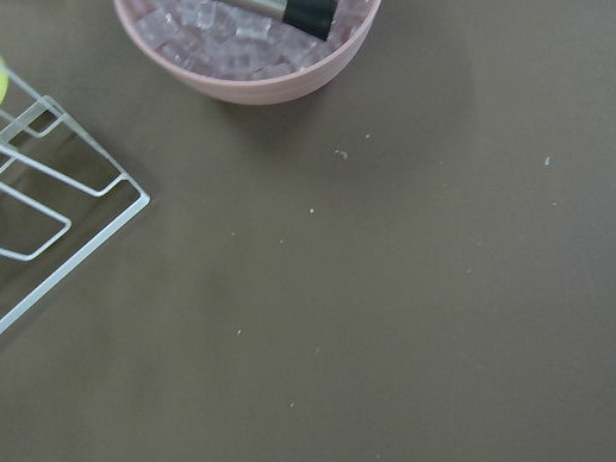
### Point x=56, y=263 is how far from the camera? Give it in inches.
17.6 inches

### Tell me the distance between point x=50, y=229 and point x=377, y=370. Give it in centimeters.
28.1 centimeters

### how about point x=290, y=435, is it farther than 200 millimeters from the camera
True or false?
true

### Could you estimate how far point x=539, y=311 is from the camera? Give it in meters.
0.410 meters

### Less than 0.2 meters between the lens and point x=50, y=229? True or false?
false

